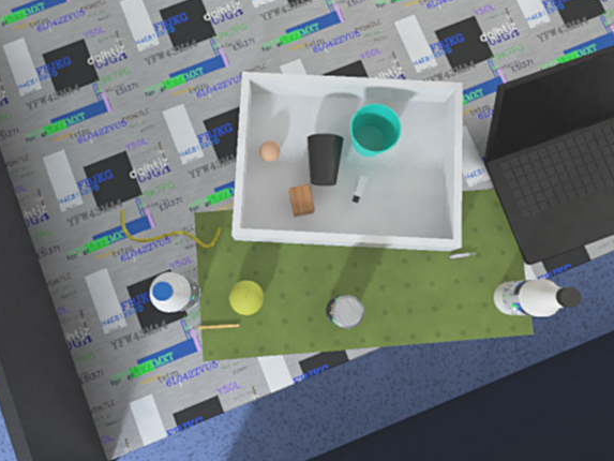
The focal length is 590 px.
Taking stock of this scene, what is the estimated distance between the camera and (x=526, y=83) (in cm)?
98.1

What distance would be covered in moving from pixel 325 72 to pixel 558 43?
0.463m

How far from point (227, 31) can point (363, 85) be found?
300 mm

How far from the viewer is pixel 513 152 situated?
3.709 ft

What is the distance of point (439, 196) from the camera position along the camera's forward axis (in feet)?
3.687

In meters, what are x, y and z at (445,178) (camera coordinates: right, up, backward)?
(0.258, 0.097, -1.115)

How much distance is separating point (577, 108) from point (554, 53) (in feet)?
0.507

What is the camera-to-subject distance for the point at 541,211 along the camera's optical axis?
1.120 m

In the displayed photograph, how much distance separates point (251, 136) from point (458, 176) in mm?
389

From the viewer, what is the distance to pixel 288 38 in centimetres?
115.2

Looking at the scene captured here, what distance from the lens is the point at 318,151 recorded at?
1.061 meters

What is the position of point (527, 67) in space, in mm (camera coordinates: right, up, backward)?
(430, 319, -1166)

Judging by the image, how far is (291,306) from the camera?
1.090 meters

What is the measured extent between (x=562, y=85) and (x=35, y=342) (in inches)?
38.25

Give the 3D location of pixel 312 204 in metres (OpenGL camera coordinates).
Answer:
(0.009, 0.047, -1.065)

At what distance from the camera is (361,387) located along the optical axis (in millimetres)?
1767

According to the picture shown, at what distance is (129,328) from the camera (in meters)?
1.072
